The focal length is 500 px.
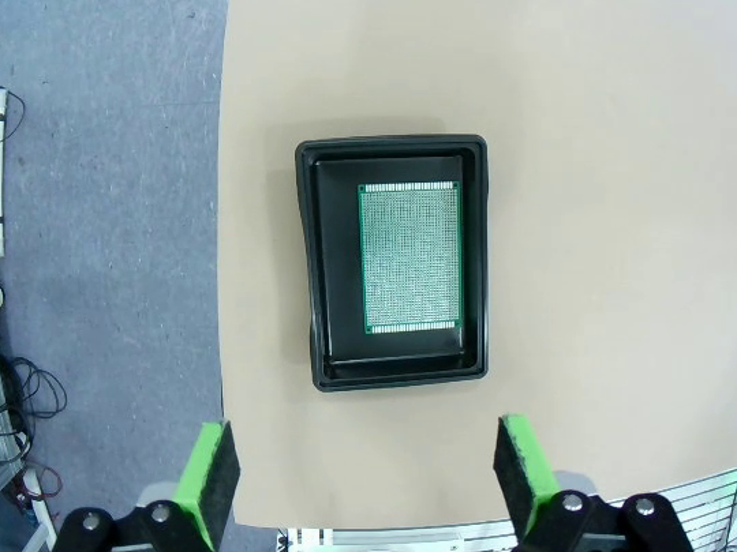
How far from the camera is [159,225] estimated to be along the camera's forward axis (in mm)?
1217

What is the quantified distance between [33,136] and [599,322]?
4.690 feet

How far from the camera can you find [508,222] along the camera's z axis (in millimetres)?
391

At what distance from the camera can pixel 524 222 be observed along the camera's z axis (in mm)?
393

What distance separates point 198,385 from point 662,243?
123.0 cm

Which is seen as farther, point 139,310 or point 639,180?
point 139,310

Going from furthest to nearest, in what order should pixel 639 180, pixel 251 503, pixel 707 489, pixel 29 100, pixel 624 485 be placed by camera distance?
1. pixel 29 100
2. pixel 707 489
3. pixel 624 485
4. pixel 251 503
5. pixel 639 180

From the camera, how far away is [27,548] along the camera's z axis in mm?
1218

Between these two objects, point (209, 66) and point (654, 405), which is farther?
point (209, 66)

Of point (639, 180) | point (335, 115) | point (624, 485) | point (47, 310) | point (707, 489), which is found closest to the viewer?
point (335, 115)

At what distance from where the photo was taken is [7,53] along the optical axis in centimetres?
106.2

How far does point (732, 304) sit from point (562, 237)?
0.780ft

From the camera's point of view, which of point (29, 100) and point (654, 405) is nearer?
point (654, 405)

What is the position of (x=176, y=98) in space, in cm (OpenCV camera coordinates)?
(-49.6, -46.0, 115.4)

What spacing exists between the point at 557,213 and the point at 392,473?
0.901 feet

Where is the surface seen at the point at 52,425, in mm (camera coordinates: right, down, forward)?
(-1017, 483, 1305)

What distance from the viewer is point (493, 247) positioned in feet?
1.29

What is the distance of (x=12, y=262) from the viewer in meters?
1.19

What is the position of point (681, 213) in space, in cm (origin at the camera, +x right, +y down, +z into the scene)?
(30.1, -6.0, 40.4)

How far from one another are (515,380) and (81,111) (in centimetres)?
127.9

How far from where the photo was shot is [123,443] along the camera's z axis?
4.380ft

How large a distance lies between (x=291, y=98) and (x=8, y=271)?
132.4 centimetres

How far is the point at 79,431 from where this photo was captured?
4.319 feet
